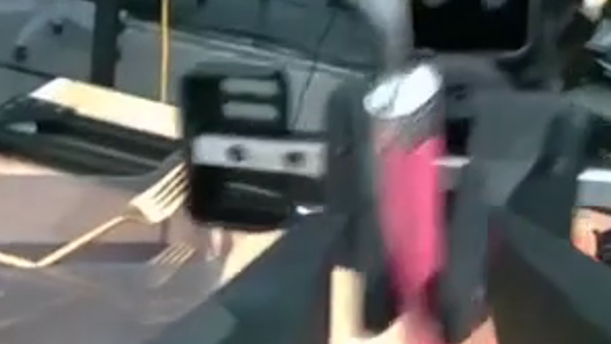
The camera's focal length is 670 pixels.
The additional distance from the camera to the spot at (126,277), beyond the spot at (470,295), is 249 millimetres.
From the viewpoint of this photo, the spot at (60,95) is 722 millimetres away.
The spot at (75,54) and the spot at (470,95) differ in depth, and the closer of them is the spot at (470,95).
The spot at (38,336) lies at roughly 397 millimetres from the camera.
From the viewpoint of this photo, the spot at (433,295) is 132 millimetres away.
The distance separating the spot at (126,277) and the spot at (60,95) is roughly 399 millimetres.
